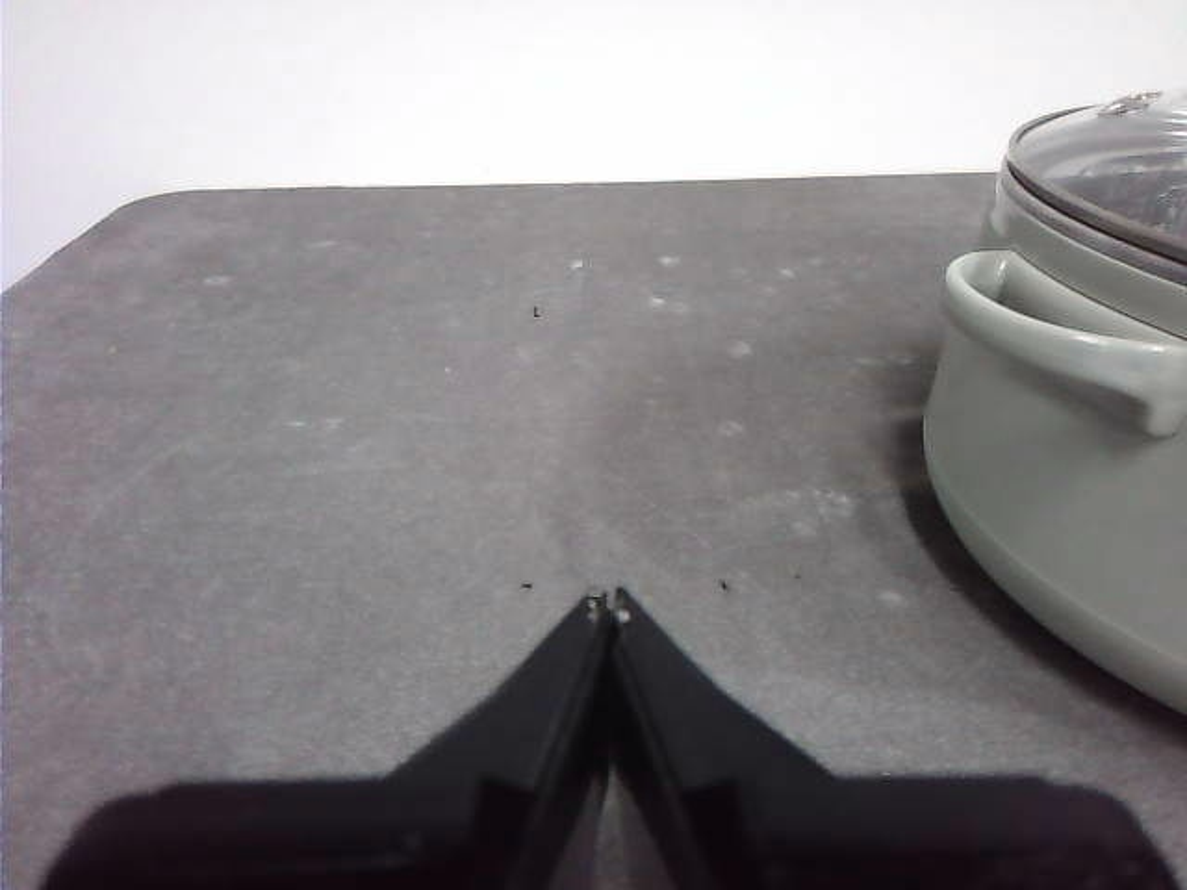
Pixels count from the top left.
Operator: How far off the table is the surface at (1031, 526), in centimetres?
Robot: 5.1 cm
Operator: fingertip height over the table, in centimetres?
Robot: 11.7 cm
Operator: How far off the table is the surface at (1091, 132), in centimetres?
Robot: 13.7 cm
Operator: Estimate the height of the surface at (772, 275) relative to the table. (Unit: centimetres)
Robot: 0.0 cm
